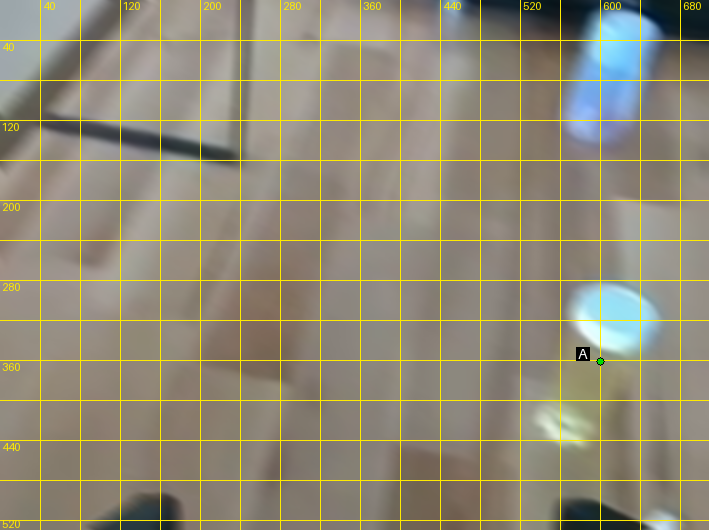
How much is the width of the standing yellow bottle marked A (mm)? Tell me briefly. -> To fit around the standing yellow bottle marked A, the fingers should spread 23 mm.
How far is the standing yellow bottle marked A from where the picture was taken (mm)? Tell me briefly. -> The z-distance from the camera to the standing yellow bottle marked A is 318 mm.
